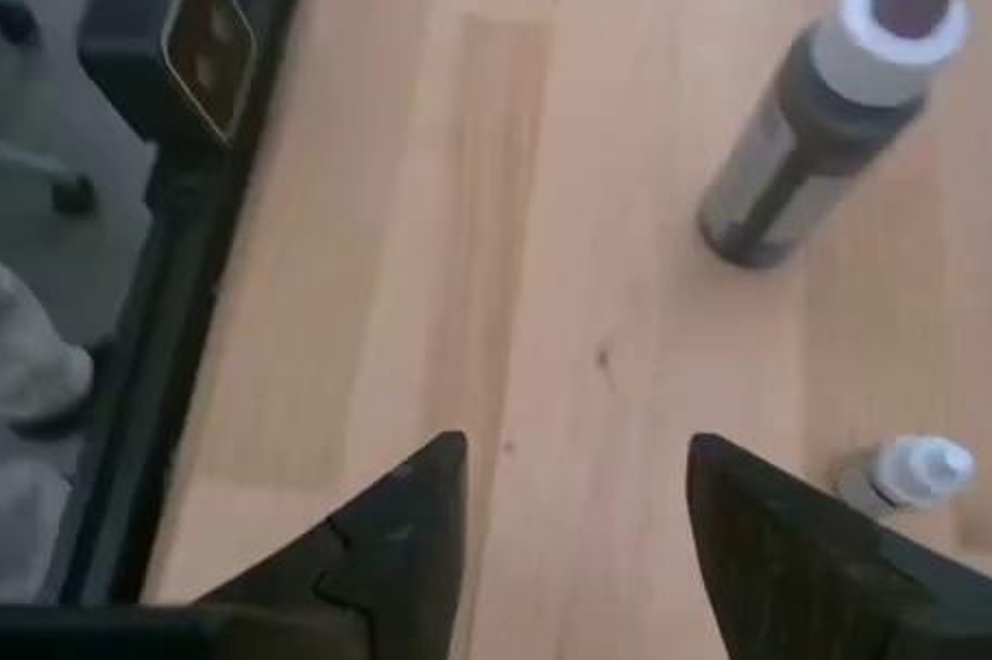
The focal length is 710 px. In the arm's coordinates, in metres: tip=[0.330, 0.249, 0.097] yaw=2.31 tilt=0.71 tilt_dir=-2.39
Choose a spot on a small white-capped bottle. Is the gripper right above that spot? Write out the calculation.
Small white-capped bottle: pixel (912, 473)
Spot straight below the gripper: (549, 550)
Error right in the picture ~ 0.090 m
Error up in the picture ~ 0.015 m
Picture right, in the arm's axes = (cos(yaw), sin(yaw)) = (cos(2.31), sin(2.31)) = (-0.674, 0.739)
Picture up, in the arm's axes = (-sin(yaw), cos(yaw)) = (-0.739, -0.674)
Move = error right * picture right + error up * picture up = 0.090 * (-0.674, 0.739) + 0.015 * (-0.739, -0.674) = (-0.072, 0.056) m
Target = tip + move = (0.330, 0.249) + (-0.072, 0.056) = (0.258, 0.305) m
Length of the move = sqrt((-0.072)**2 + 0.056**2) = 0.091 m
Lined up (within 0.02 m)? 0.091 >= 0.02, so no
